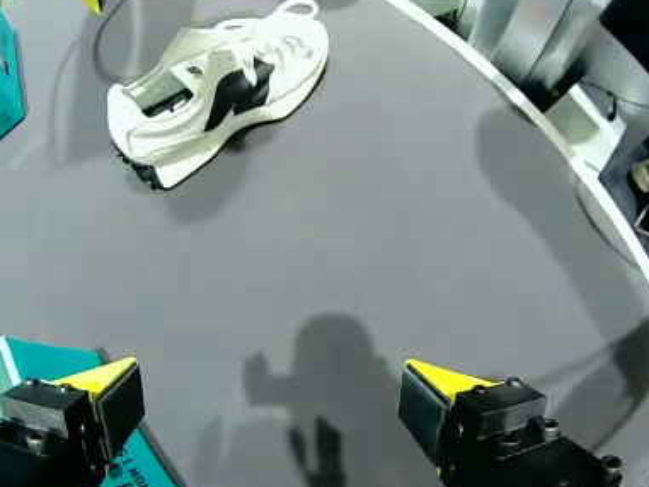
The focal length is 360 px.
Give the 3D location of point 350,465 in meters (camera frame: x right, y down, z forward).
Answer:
(0.029, 0.207, 0.290)

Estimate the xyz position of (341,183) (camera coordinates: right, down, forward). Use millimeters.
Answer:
(19, -64, 382)

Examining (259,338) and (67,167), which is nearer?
(259,338)

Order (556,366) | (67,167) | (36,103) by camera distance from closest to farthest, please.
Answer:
(556,366) → (67,167) → (36,103)

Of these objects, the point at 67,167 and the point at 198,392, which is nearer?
the point at 198,392

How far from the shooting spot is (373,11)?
49.2 centimetres

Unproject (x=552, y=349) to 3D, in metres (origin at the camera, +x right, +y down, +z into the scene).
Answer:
(0.260, 0.119, 0.334)

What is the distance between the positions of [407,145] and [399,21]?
253 millimetres

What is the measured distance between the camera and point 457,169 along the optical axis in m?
0.40

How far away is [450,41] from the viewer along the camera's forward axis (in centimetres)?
48.0

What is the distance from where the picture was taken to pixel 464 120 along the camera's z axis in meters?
0.42

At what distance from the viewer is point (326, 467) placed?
28.8 centimetres

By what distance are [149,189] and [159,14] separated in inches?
14.05

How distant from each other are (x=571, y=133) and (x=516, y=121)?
48.2 centimetres

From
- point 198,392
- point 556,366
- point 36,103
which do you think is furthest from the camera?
point 36,103

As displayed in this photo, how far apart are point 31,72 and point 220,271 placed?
540 mm

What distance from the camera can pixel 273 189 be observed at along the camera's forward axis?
37.4 cm

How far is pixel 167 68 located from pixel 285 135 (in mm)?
153

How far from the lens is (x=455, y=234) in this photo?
371 millimetres

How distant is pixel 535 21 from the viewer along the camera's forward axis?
562mm

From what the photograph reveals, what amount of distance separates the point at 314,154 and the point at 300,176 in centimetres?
3.2

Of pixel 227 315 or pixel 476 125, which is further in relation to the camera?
pixel 476 125

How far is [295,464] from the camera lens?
28.7 cm
